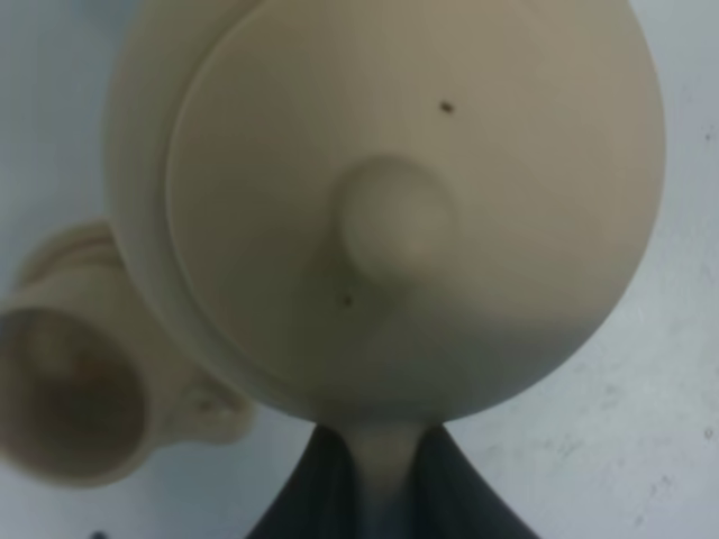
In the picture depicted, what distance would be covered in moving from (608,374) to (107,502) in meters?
0.17

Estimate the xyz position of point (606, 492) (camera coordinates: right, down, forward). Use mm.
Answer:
(81, 74, 226)

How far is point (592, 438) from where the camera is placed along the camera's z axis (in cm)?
22.4

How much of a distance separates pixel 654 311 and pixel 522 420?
54mm

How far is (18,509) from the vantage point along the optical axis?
0.23 m

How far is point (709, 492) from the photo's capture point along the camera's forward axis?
0.22m

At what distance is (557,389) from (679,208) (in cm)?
6.7

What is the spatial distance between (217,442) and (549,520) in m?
0.11

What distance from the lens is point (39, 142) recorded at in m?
0.22

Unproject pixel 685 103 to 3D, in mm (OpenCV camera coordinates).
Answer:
(96, -48, 203)

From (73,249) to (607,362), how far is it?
0.569 feet

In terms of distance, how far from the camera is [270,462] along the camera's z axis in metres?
0.22

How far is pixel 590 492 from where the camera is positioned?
227mm

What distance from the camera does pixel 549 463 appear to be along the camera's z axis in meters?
0.23

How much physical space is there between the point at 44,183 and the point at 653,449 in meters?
0.21

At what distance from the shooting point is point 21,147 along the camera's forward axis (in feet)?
0.72

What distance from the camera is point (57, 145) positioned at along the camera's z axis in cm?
21.8

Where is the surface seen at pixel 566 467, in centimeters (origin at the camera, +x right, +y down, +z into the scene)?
(6.8, 6.6, 22.6)
